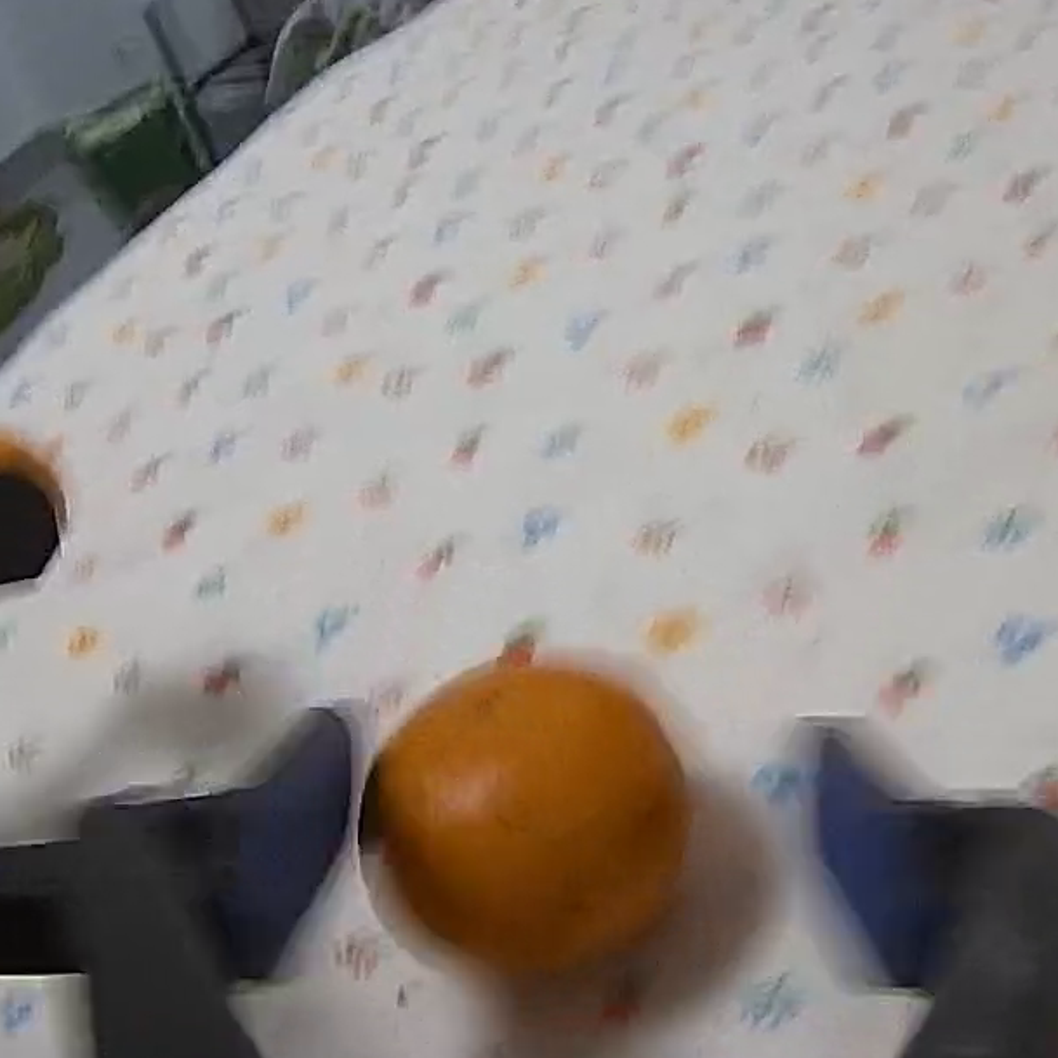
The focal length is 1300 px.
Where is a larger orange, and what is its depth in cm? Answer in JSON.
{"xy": [530, 829], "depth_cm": 12.5}
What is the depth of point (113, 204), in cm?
200.7
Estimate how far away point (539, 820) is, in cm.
12.6
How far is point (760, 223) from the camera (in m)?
0.292
